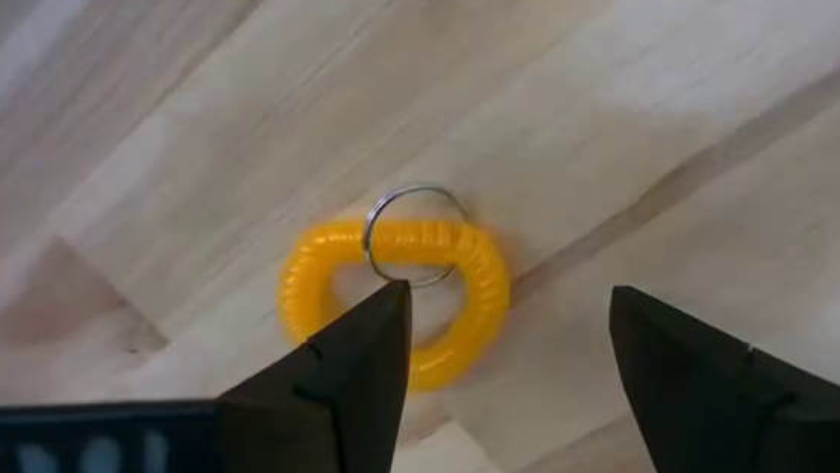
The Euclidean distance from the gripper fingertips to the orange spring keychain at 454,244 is 2.6 centimetres.
